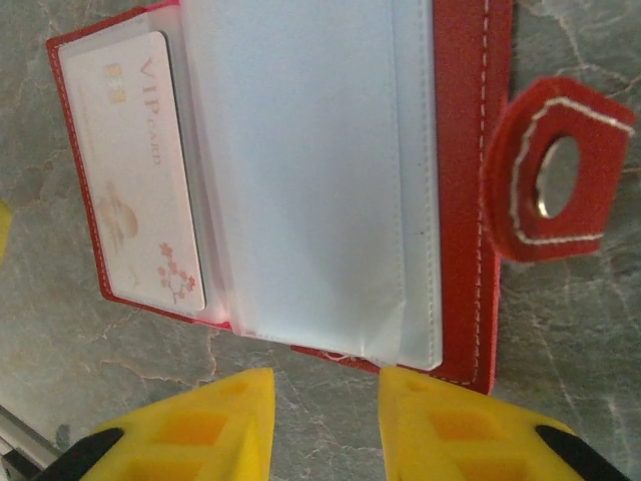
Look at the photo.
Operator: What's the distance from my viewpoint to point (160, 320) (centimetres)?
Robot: 16.7 centimetres
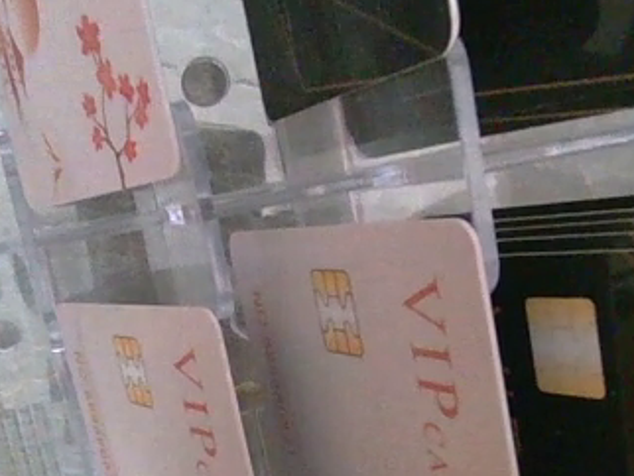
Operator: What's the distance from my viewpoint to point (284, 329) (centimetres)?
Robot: 10.4 centimetres
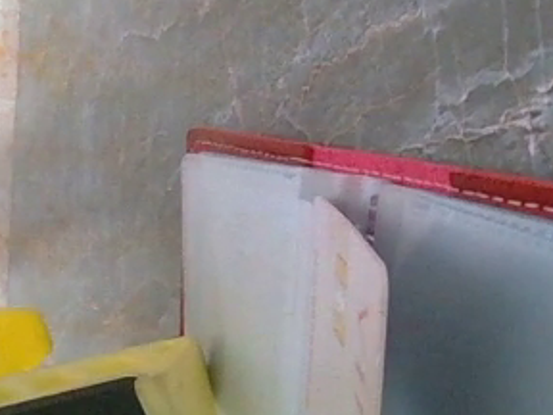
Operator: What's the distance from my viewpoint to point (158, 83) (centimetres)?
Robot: 24.3 centimetres
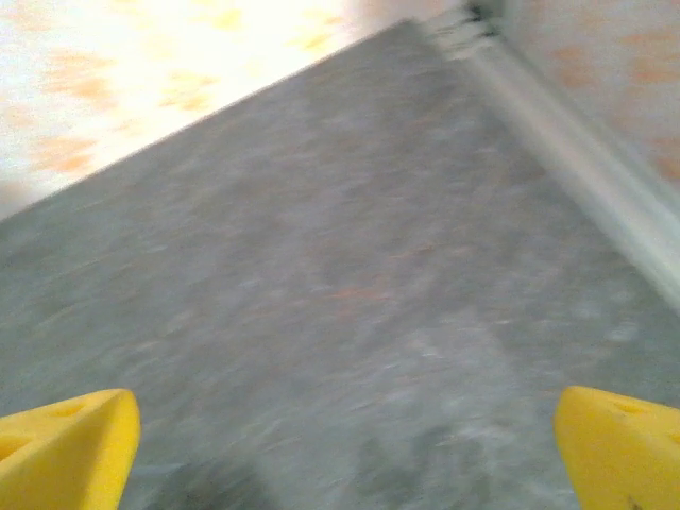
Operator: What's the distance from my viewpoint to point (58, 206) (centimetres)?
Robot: 44.1 centimetres
